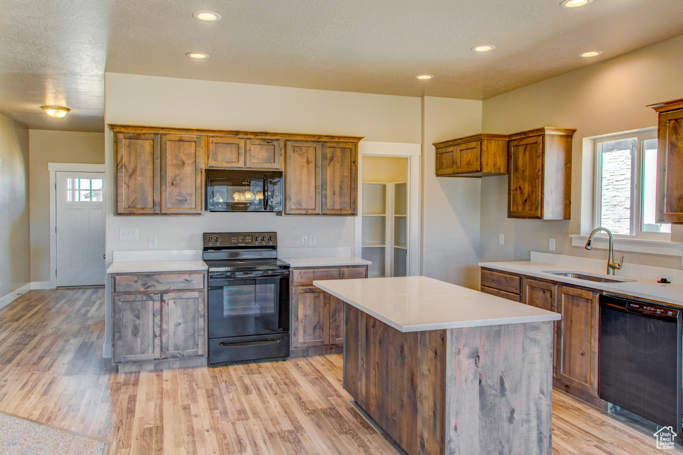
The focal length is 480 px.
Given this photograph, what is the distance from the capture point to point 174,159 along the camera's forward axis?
13.9 feet

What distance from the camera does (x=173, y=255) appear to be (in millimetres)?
4508

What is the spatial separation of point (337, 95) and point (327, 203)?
1.18m

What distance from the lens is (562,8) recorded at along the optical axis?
9.35ft

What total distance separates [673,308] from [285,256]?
322 centimetres

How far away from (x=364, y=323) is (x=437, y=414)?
35.3 inches

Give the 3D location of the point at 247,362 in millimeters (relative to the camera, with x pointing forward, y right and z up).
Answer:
(4250, -824, -1190)

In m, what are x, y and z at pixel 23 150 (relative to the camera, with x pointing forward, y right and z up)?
(7.48, -4.92, 1.19)

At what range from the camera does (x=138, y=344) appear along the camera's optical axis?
3.95 m

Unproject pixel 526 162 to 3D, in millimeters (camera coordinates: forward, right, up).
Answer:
(4285, 1640, 573)

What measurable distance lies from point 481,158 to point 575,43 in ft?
4.31

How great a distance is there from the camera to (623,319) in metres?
3.02

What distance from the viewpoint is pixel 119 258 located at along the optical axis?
4.37m

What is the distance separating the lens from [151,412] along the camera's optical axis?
318cm

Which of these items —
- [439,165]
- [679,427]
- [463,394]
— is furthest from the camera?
[439,165]

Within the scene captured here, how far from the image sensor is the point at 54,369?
4.05 m

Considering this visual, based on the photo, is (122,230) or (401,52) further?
(122,230)

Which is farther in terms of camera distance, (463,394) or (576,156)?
(576,156)

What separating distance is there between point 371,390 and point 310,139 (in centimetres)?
250

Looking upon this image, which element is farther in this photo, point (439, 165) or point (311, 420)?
point (439, 165)

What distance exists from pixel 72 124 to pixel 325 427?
21.4ft

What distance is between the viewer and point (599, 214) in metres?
4.00

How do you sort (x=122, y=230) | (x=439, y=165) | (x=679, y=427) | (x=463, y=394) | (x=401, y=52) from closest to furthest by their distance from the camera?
(x=463, y=394)
(x=679, y=427)
(x=401, y=52)
(x=122, y=230)
(x=439, y=165)
